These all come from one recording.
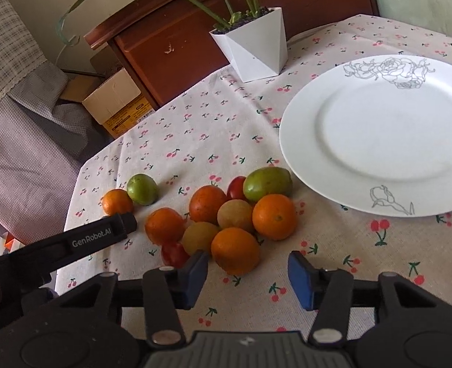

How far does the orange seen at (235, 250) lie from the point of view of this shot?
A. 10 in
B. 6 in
B
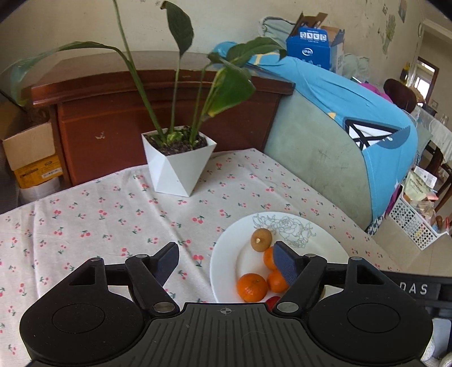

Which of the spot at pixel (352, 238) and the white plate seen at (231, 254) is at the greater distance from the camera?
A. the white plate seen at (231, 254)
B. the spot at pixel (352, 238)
B
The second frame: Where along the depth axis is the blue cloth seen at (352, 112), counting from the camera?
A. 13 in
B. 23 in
A
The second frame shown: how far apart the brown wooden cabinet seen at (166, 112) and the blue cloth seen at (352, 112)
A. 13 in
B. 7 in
A
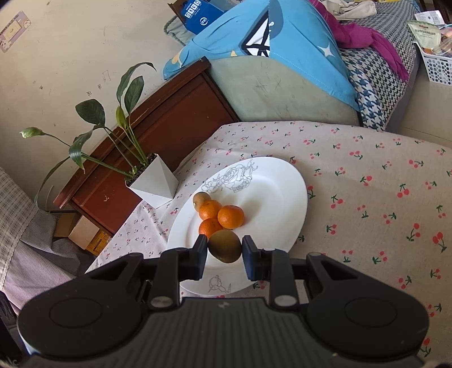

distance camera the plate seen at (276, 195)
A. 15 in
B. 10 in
B
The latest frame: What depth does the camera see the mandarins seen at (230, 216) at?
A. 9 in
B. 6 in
A
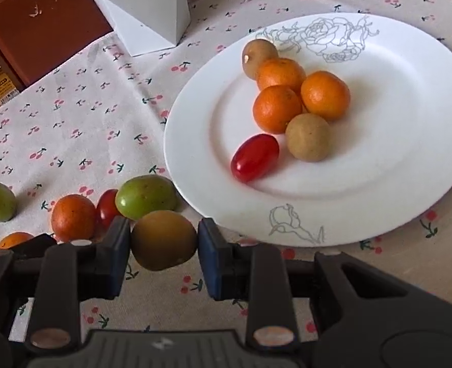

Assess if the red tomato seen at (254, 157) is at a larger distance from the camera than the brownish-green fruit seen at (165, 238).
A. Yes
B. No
A
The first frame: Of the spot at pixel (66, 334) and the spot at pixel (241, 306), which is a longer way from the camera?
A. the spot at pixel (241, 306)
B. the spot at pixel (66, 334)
A
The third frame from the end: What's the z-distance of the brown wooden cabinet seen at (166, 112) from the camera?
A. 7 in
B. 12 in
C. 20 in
B
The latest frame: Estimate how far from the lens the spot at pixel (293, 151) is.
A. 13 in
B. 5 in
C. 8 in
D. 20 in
C
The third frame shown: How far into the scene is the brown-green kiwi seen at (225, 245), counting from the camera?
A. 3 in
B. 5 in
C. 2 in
B
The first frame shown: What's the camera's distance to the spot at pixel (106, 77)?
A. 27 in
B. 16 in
A
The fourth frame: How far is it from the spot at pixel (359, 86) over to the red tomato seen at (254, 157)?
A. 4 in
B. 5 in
A
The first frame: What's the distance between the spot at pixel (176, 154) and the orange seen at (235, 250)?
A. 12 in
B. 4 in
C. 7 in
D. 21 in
C
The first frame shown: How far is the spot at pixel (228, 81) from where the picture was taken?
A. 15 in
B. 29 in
A
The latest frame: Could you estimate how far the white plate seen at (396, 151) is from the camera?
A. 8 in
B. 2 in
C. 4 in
A
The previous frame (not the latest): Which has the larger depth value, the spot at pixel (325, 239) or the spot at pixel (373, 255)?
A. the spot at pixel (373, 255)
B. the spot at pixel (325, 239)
B
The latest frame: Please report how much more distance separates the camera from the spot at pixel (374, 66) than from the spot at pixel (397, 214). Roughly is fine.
3 in
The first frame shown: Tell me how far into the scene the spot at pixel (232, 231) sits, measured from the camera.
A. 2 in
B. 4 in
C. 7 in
C
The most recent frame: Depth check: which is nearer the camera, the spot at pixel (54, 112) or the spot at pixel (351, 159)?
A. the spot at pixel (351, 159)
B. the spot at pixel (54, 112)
A
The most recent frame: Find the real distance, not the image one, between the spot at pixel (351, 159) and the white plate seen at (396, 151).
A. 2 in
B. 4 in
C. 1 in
C
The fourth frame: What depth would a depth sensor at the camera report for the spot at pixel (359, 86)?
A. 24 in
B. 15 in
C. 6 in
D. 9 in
D
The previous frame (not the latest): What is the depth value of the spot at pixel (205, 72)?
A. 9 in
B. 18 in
B
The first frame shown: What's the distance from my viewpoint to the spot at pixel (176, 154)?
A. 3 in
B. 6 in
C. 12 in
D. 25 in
C
